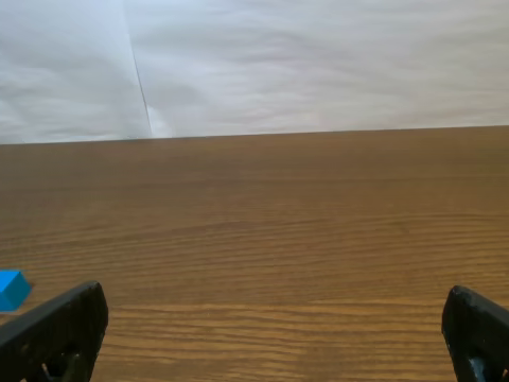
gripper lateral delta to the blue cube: left by 24.3 centimetres
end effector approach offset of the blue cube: 15.3 centimetres
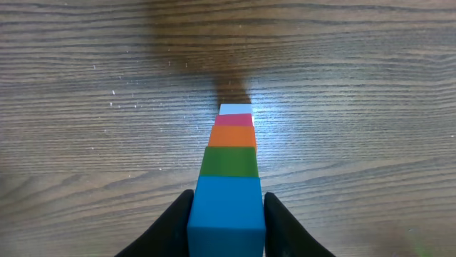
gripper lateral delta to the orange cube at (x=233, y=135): right by 0.2 centimetres
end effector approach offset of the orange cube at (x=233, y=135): 3.5 centimetres
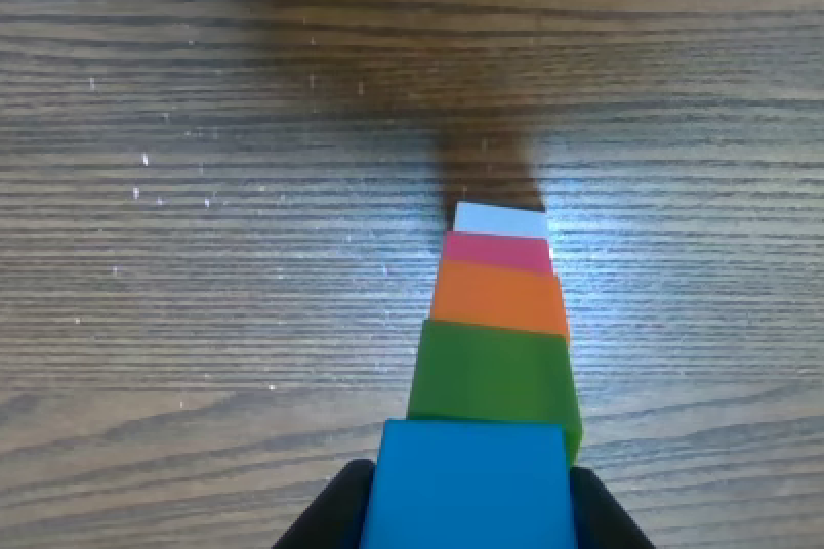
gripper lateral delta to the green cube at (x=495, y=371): right by 0.4 centimetres
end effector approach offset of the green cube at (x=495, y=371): 1.5 centimetres
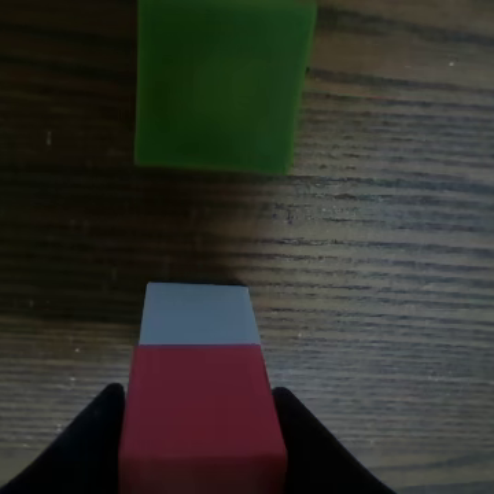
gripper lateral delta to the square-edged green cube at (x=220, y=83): right by 0.3 centimetres
